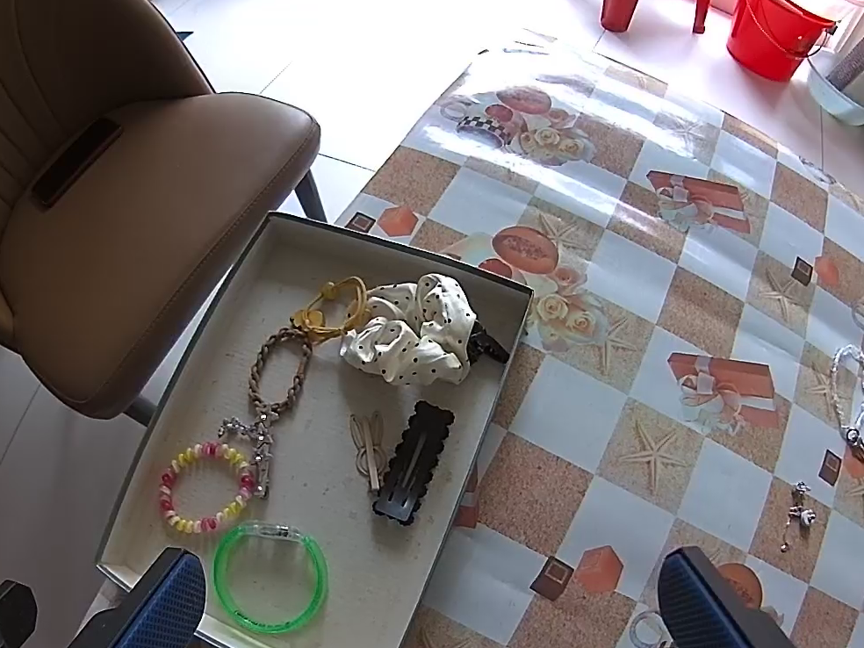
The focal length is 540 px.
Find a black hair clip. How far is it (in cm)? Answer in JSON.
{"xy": [417, 452], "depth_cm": 35.1}
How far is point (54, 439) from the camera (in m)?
0.964
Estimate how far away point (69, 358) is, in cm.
52.6
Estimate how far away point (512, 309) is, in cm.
37.3
